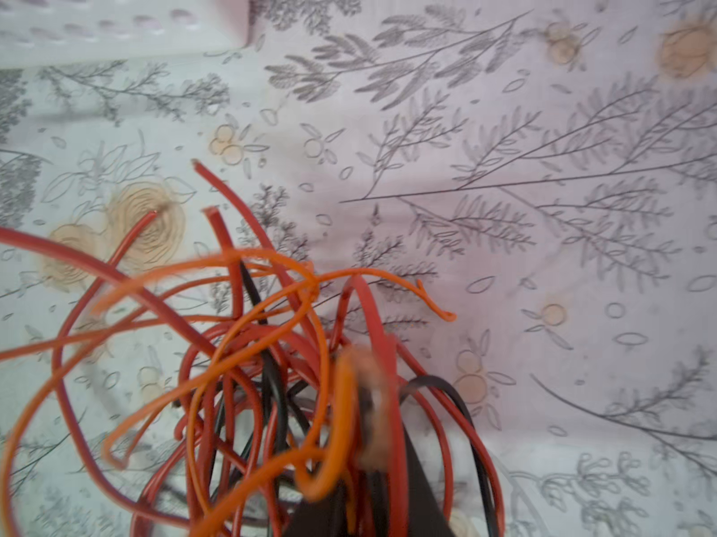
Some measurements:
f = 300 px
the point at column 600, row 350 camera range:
112 millimetres
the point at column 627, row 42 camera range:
111 millimetres
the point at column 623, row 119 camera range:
111 millimetres
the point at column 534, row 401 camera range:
116 millimetres
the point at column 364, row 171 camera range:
126 millimetres
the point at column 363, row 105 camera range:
126 millimetres
